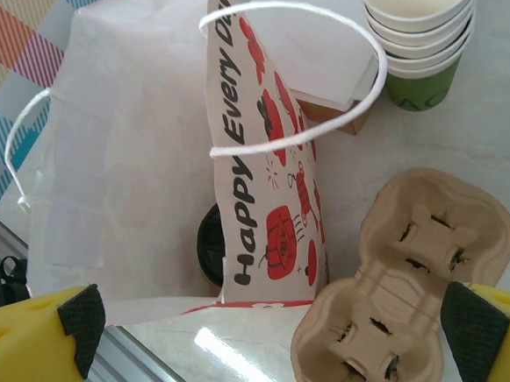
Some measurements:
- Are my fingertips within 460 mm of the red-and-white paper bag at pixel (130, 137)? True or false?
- True.
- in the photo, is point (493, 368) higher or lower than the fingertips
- Point (493, 368) is lower in the photo.
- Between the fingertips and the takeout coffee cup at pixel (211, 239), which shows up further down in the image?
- In the image, the fingertips appear further down.
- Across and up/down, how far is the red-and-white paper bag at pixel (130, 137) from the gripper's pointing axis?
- It's 11.8 cm to the left and 2.9 cm down in the gripper's frame.
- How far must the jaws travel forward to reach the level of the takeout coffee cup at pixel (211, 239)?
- Still 17.7 cm.
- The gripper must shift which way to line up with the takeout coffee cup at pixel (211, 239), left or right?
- Left, no doubt.
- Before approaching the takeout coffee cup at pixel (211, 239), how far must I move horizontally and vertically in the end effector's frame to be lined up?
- The alignment correction needed for the takeout coffee cup at pixel (211, 239) in the gripper's frame is 5.1 cm to the left and 11.3 cm down.
